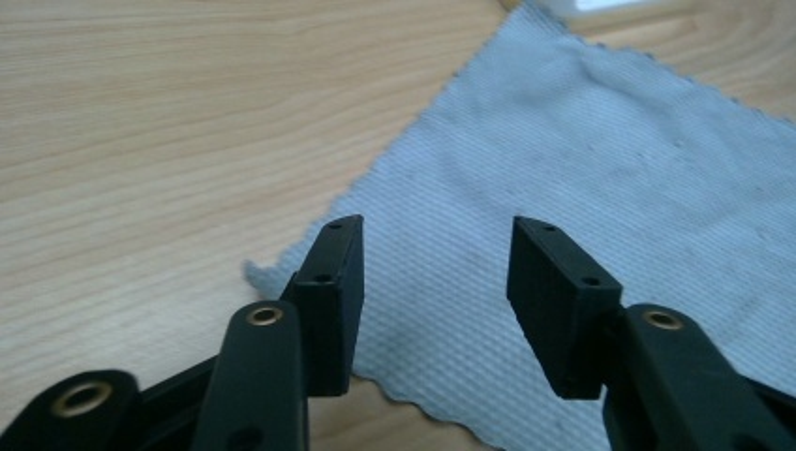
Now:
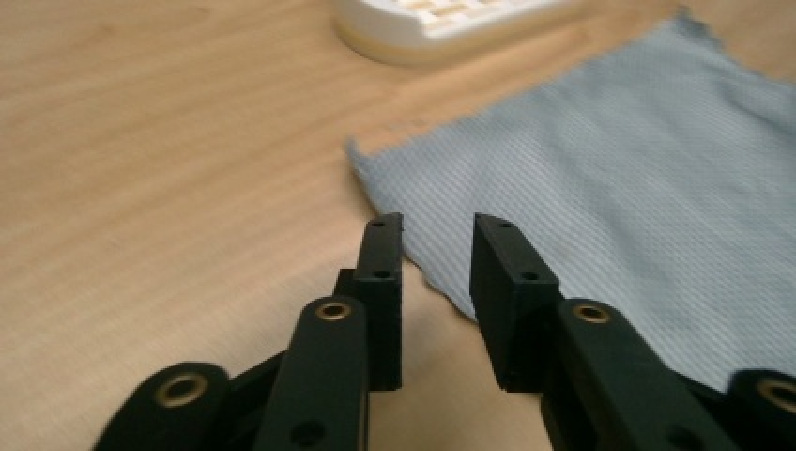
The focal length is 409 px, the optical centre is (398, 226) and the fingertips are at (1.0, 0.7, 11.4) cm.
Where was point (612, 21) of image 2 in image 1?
[718, 18]
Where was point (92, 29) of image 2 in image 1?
out of view
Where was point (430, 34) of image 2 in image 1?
[579, 5]
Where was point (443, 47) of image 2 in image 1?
[586, 18]
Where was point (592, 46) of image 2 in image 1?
[700, 33]
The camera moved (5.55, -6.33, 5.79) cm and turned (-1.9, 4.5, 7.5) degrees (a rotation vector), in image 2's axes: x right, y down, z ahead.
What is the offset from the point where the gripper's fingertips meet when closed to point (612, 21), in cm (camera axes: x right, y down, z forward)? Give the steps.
In image 1: (718, 18)
Lens distortion: small
With the camera's turn undone = (718, 18) rotated by (1.9, -4.5, -7.5) degrees = (646, -25)
Shift in y = -25 - 21 = -46 px
Pixels from centre = -25 - 226 = -251 px
Depth = (focal length · move down - pixels from centre · move ahead) / shift = (409 · (-6.33) - (-251) · 5.79) / (-46) = (-2588.97 - (-1453.29)) / (-46) = -1135.68 / (-46) = 24.7 cm
Right of the camera ≈ 13.1 cm
Down from the camera ≈ -12.4 cm
Offset = (right, down, depth) - fingertips = (13.1, -12.4, 24.7) - (1.0, 0.7, 11.4) = (12.1, -13.1, 13.3) cm
Between the fingers? no
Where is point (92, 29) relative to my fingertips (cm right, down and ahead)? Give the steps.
In image 1: out of view, so can't triangulate
Depth ≈ 17.9 cm
Right of the camera = (x - centre x) · depth / focal length = (92 - 398) · 17.9 / 409 = -13.4 cm
Down from the camera = (y - centre y) · depth / focal length = (29 - 226) · 17.9 / 409 = -8.6 cm
Offset = (right, down, depth) - fingertips = (-13.4, -8.6, 17.9) - (1.0, 0.7, 11.4) = (-14.4, -9.3, 6.5) cm
Between the fingers? no
